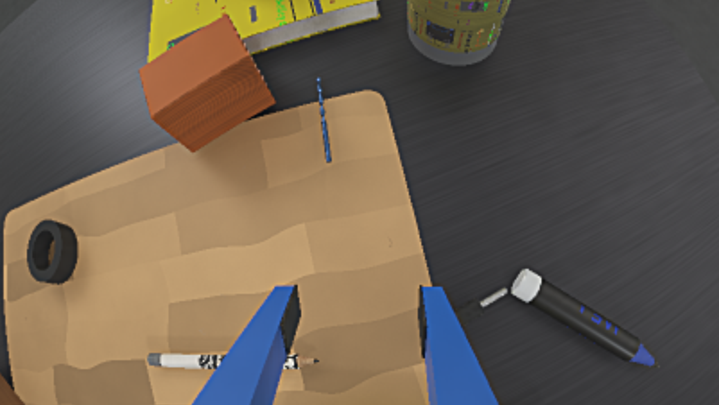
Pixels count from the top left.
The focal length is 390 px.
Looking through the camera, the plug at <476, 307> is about 7.8 in away.
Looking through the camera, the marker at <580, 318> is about 7.3 in away.
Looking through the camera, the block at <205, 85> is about 8.1 in away.
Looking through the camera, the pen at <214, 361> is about 8.2 in away.
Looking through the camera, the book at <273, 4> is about 10.3 in away.
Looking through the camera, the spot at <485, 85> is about 9.8 in away.
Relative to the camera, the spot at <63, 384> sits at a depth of 8.6 in.
